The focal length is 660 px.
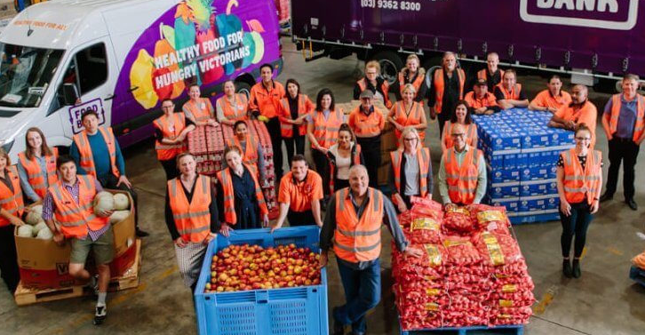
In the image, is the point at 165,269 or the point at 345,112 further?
the point at 345,112

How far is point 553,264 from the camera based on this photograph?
7.25m

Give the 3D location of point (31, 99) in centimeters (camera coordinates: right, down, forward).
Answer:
(-390, -91, 917)

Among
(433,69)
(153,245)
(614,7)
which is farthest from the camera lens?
(433,69)

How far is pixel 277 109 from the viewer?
357 inches

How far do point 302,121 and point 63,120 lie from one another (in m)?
3.30

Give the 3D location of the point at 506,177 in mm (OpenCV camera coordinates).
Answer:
(2246, 120, 7940)

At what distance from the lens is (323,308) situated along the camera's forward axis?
577 centimetres

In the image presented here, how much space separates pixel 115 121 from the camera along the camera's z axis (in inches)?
398

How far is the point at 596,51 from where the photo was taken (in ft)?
34.4

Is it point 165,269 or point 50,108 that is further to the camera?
point 50,108

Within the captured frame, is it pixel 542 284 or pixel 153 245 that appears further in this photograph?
pixel 153 245

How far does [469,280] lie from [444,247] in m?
0.37

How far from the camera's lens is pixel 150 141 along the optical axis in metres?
11.9

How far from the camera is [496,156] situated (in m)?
7.87

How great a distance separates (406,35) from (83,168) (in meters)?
7.03

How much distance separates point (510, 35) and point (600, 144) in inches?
94.7

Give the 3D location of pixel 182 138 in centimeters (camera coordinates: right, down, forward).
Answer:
(-174, -37, 842)

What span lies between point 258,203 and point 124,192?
5.16ft

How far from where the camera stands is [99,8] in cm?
974

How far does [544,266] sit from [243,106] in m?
4.44

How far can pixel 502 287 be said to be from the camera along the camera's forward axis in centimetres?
579

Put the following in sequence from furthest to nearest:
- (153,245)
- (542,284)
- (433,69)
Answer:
1. (433,69)
2. (153,245)
3. (542,284)
